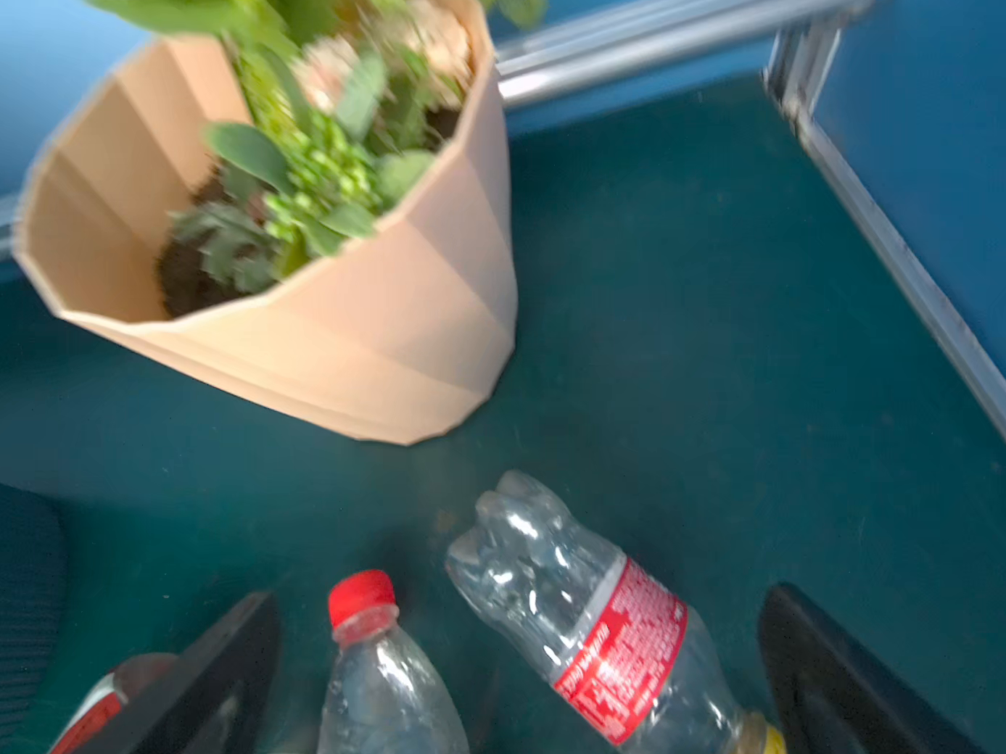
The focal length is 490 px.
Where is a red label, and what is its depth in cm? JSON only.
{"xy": [612, 681], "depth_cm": 18.8}
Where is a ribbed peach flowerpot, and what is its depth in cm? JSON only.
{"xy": [376, 346], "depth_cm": 19.0}
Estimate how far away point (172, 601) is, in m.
0.294
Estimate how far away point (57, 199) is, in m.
0.205
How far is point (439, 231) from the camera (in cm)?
17.5
